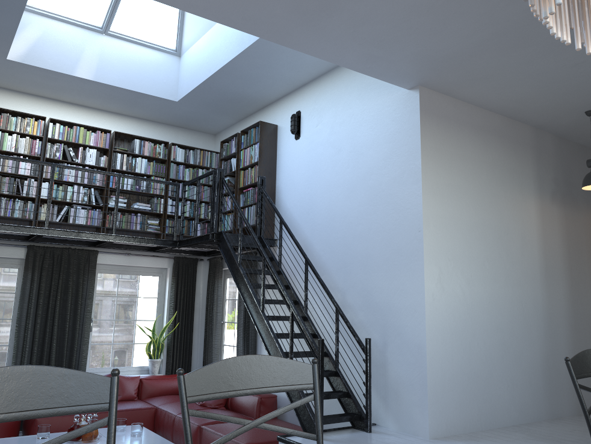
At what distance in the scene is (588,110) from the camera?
19.3 ft

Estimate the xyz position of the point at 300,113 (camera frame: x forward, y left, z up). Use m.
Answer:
(7.01, -0.06, 1.44)

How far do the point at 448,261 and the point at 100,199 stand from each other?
499 centimetres

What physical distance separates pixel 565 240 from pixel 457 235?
6.63ft

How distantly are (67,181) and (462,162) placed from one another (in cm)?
525

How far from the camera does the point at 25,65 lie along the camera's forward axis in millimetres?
6583

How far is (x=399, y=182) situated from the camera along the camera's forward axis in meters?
5.38

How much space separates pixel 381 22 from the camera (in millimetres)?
4141

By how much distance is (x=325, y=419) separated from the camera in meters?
4.85

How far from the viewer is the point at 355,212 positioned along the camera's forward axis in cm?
589

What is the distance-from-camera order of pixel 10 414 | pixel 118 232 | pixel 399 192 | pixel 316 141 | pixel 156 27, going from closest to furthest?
1. pixel 10 414
2. pixel 399 192
3. pixel 316 141
4. pixel 156 27
5. pixel 118 232

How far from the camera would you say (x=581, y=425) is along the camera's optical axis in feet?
18.2

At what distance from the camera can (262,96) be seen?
7428 mm

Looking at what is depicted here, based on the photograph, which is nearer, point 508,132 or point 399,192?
point 399,192

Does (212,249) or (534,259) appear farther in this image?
(212,249)

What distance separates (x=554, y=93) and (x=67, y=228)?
6.44 meters

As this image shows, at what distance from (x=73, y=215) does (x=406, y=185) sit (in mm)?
4717

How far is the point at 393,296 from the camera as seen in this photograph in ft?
17.3

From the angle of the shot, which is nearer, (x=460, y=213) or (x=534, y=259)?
(x=460, y=213)

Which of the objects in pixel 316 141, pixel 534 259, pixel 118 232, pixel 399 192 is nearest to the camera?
pixel 399 192

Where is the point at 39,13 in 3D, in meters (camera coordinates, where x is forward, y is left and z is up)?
(6.68, 3.28, 2.66)

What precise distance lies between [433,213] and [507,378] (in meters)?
1.88

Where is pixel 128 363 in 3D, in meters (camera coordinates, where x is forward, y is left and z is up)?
(8.02, 2.49, -2.10)
